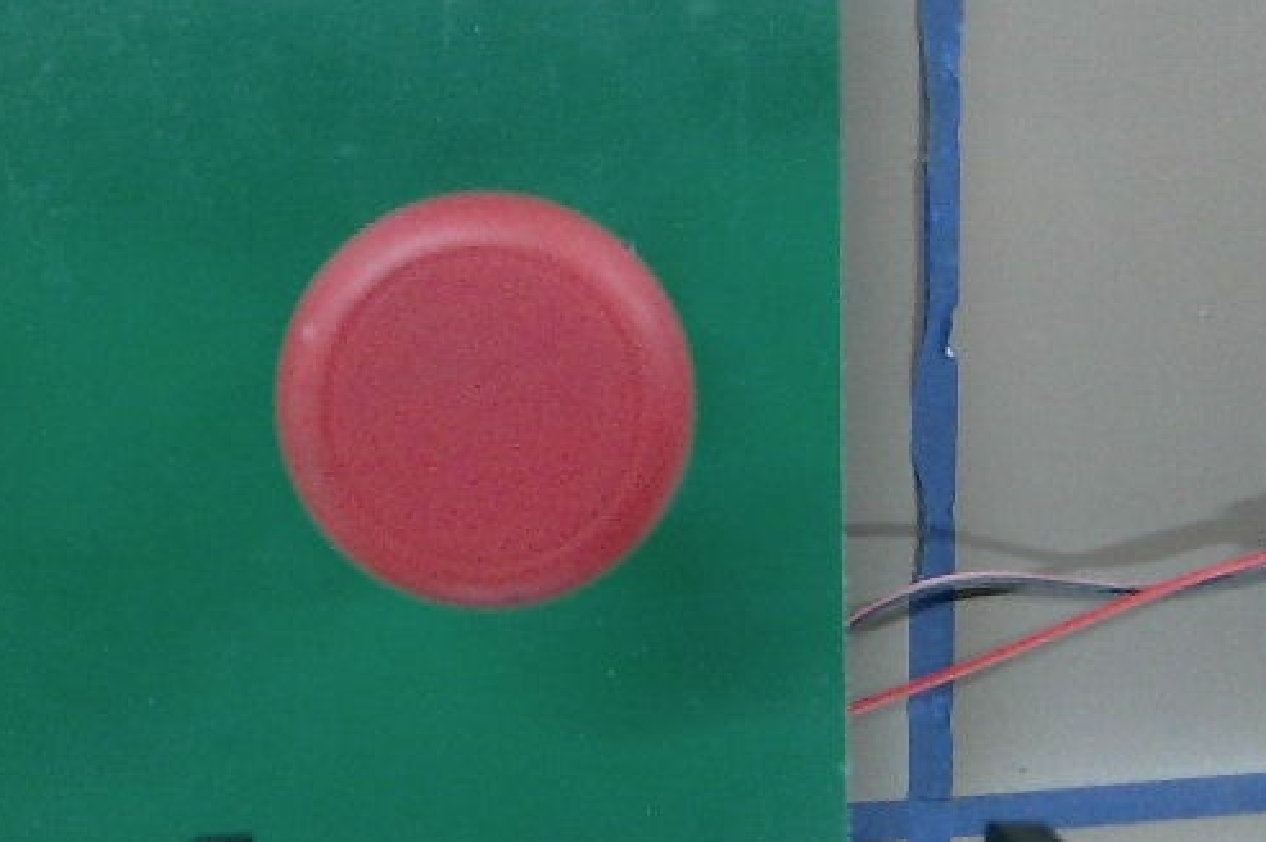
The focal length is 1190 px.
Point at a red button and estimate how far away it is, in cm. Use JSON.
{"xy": [486, 386], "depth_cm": 15.9}
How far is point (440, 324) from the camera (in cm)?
15.9
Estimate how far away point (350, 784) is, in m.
0.191
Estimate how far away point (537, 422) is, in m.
0.160
